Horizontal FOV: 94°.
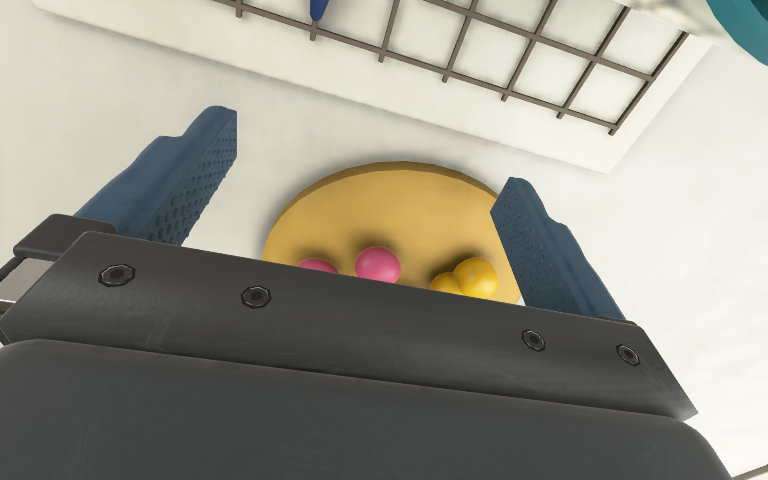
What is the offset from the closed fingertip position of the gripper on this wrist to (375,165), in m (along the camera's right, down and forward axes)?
(-0.001, -0.007, 0.034)

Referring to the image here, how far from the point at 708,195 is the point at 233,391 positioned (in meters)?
0.256

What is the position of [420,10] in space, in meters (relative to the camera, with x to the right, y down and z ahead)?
(0.014, -0.087, 0.137)

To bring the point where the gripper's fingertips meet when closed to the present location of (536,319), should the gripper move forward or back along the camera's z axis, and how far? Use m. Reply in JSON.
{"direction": "back", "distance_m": 0.078}

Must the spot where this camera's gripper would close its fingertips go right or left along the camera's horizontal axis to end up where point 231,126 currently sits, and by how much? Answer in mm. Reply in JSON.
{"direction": "left", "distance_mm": 52}

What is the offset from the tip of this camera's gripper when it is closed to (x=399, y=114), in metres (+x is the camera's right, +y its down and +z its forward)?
(0.010, -0.027, 0.015)

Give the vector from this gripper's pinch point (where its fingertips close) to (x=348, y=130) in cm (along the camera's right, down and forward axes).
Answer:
(-1.4, -2.2, 2.5)

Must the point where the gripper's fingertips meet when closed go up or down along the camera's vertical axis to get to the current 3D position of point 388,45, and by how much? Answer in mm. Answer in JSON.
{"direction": "up", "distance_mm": 48}

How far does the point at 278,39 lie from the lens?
14.4cm

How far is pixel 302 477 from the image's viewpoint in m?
0.041

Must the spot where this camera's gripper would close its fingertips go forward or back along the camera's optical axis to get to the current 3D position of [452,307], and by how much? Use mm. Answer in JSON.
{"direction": "back", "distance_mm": 81}

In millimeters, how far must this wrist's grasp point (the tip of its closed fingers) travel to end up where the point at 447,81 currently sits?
48

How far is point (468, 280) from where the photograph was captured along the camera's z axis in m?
0.195

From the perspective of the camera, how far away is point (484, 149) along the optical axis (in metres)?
0.182

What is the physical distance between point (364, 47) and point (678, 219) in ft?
0.666

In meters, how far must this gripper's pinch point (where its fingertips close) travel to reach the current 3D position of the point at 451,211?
0.056

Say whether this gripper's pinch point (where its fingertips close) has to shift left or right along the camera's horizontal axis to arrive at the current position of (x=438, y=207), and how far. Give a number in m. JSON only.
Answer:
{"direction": "right", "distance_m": 0.031}

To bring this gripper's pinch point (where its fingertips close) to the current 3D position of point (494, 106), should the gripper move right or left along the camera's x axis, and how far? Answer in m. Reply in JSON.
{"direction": "right", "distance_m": 0.052}

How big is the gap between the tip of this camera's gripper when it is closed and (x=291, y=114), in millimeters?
53

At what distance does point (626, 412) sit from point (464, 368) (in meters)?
0.030
